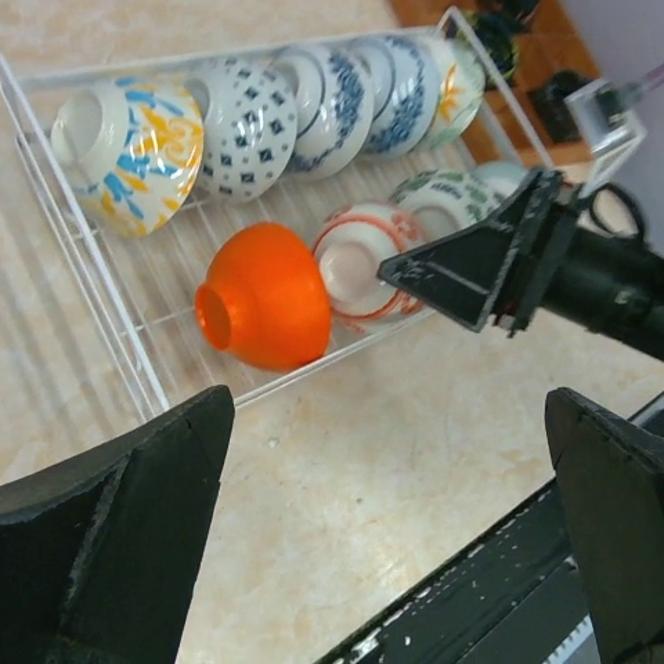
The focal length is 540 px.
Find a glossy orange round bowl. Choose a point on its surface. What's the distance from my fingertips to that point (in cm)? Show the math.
Where the fingertips would meet: at (389, 402), depth ≈ 14.9 cm
Glossy orange round bowl: at (260, 300), depth ≈ 36.3 cm
Forward = object depth - fingertip depth = 36.3 - 14.9 = 21.4 cm
Right of the fingertips ≈ -8.5 cm
Down from the fingertips ≈ -4.1 cm
Distance = √(forward² + right² + down²) = √(21.4² + (-8.5)² + (-4.1)²) = 23.4 cm
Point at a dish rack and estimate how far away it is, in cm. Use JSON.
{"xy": [137, 284], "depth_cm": 45.4}
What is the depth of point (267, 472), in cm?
44.6
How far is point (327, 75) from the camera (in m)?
0.431
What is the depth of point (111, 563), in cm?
8.7
